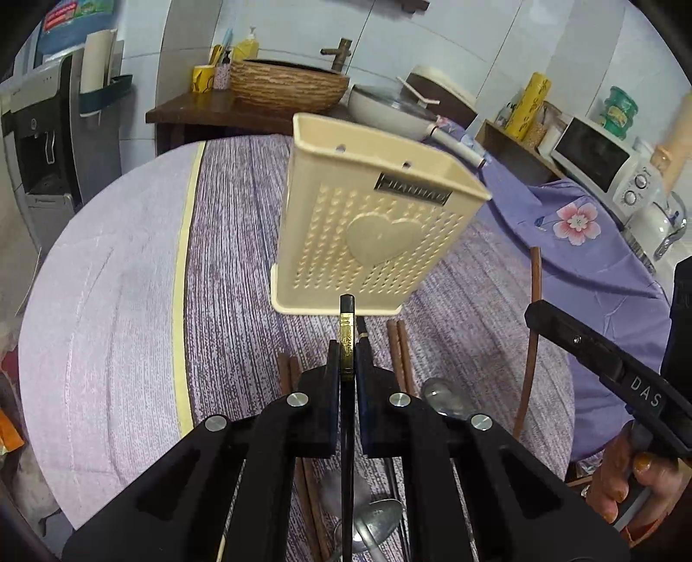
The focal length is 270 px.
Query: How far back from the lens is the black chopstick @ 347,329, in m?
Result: 0.122 meters, roughly.
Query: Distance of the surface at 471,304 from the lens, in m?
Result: 0.325 meters or so.
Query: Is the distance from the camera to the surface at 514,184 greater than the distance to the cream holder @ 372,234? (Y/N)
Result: Y
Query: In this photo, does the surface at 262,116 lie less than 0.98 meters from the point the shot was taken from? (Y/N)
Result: Y
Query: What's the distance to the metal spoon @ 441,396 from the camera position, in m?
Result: I'd estimate 0.222 meters.
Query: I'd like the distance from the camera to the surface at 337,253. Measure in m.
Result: It's about 0.191 meters away.
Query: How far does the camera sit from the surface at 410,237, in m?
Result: 0.186 meters, roughly.
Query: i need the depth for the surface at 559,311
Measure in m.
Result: Roughly 0.120 meters from the viewpoint.
